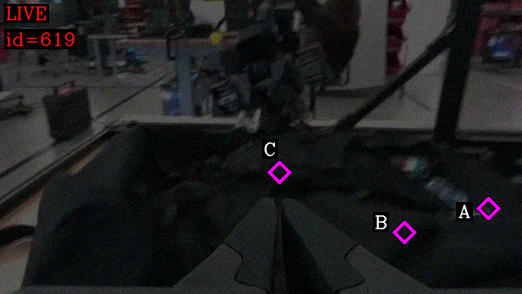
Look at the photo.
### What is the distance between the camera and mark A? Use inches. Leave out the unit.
10.9

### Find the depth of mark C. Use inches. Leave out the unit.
12.8

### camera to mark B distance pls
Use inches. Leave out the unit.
9.9

